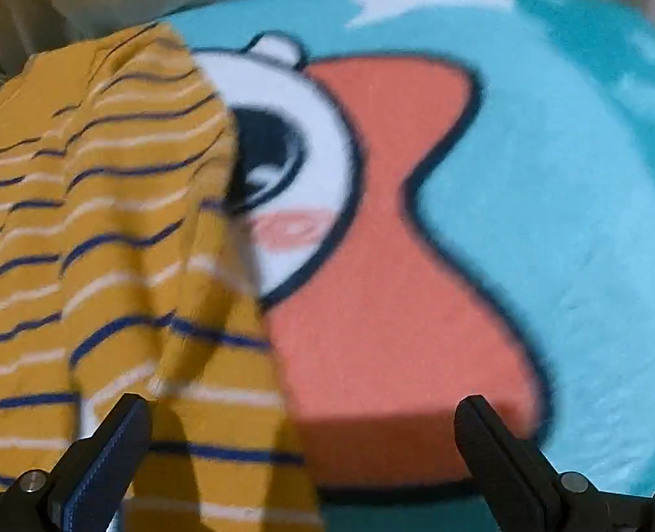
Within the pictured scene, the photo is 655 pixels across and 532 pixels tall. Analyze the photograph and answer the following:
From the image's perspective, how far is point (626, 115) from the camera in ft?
0.559

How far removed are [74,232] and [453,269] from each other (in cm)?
16.3

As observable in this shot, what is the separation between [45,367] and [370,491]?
0.492ft

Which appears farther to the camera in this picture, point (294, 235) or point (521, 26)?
point (521, 26)

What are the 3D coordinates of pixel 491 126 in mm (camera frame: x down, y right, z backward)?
(-68, 80, -173)

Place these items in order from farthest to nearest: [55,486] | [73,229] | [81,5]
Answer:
[81,5] → [73,229] → [55,486]

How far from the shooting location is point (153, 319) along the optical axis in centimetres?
14.5

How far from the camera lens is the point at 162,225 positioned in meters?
0.170

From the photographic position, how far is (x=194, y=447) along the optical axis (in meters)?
0.117

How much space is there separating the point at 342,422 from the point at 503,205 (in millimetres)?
108

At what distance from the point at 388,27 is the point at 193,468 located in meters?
0.259

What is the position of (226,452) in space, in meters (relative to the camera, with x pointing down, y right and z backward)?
(0.061, -0.033, -0.118)

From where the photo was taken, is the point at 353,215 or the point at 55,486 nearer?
the point at 55,486

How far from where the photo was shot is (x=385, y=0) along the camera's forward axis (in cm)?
23.8

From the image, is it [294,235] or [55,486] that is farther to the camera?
[294,235]

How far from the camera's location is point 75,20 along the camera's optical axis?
29.2cm

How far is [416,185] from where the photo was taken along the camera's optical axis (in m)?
0.165

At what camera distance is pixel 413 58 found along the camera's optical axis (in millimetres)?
203

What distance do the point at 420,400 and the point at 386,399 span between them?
0.012 meters

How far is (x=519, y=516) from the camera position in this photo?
66mm

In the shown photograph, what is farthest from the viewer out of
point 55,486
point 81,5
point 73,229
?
point 81,5

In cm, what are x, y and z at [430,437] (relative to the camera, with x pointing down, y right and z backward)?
(5.6, 3.5, -12.1)

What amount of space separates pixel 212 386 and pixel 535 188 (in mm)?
154
